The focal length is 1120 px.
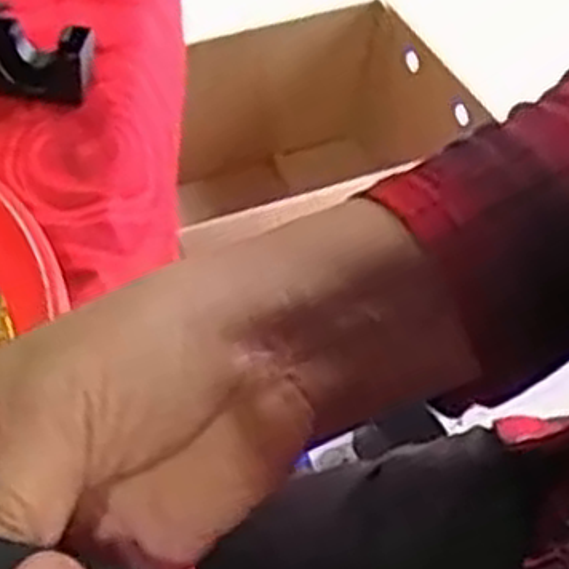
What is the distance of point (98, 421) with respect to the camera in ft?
0.869

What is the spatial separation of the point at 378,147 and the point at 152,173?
830mm

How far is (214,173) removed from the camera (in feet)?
4.081

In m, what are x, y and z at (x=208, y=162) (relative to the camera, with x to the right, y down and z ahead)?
(-0.084, -0.134, 1.230)

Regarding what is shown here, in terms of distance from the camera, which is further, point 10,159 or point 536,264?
point 10,159

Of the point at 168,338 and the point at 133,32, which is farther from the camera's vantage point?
the point at 133,32

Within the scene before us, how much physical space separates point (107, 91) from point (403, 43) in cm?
74.5

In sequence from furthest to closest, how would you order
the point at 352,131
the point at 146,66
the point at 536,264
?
the point at 352,131 → the point at 146,66 → the point at 536,264

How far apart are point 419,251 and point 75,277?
0.187 m

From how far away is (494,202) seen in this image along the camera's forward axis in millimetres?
318

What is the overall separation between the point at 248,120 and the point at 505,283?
919 mm

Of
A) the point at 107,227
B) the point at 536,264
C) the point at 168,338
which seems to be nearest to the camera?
the point at 168,338

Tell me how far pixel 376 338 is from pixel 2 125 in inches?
10.48

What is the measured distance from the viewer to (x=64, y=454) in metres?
0.263

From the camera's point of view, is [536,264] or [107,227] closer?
[536,264]

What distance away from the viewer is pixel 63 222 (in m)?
0.466

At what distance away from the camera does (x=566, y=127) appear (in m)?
0.336

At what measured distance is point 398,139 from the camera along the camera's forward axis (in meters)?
1.326

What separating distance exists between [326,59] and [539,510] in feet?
2.752

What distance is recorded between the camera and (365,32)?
1.208 m

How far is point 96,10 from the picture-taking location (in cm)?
56.5

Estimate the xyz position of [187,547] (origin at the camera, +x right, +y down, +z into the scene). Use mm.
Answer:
(-26, 70, 297)

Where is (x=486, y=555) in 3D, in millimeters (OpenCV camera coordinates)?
(75, 102, 438)
